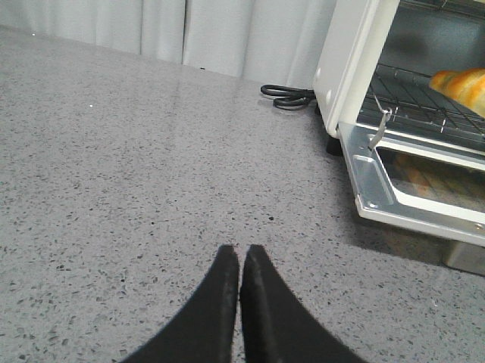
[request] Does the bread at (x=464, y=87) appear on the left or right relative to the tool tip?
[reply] Right
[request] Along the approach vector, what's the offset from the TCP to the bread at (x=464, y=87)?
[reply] 0.287 m
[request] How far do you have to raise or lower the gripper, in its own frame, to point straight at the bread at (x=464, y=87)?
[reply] Up by 0.013 m
